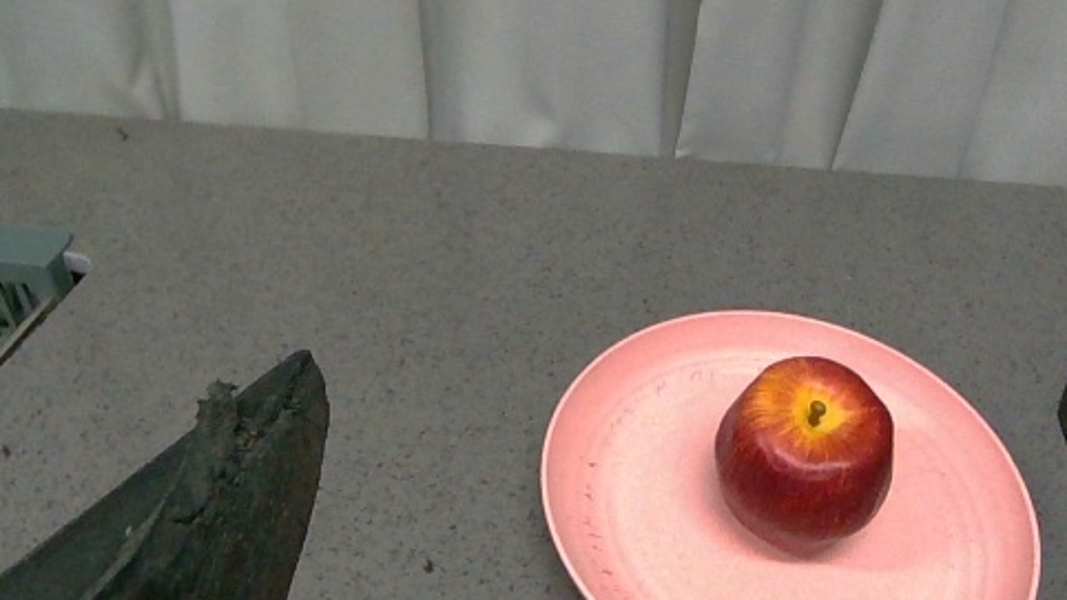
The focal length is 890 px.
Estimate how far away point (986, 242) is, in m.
0.64
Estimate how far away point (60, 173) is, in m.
0.66
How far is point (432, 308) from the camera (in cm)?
54.5
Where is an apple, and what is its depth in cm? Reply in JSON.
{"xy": [804, 448], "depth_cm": 36.9}
